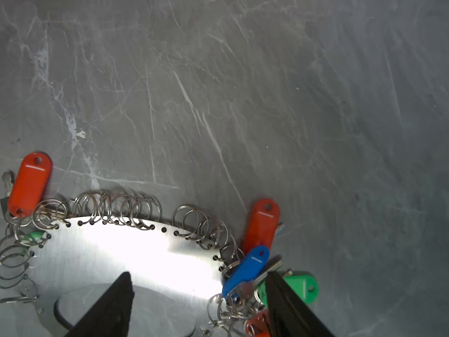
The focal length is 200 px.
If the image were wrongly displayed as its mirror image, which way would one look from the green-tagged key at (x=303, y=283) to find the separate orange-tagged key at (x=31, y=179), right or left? Right
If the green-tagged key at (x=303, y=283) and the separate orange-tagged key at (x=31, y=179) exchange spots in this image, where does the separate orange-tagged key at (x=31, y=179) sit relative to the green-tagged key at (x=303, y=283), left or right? Right
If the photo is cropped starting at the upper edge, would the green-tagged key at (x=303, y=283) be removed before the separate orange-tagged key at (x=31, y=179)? No
